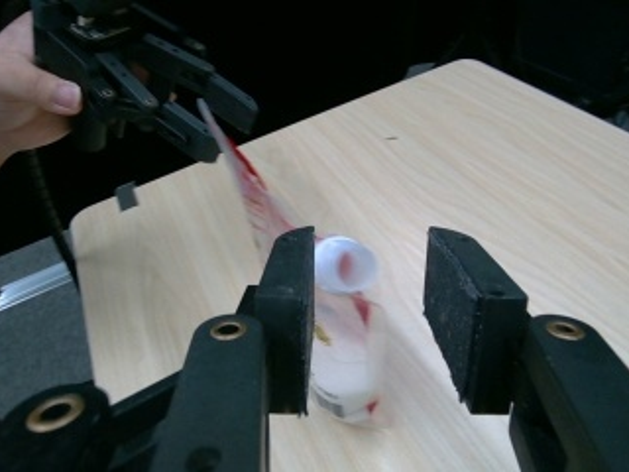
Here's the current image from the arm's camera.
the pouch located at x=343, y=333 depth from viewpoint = 0.204 metres
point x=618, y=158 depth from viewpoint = 0.440 metres
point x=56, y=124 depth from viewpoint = 0.319 metres
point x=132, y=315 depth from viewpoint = 0.394 metres
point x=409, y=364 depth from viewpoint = 0.321 metres
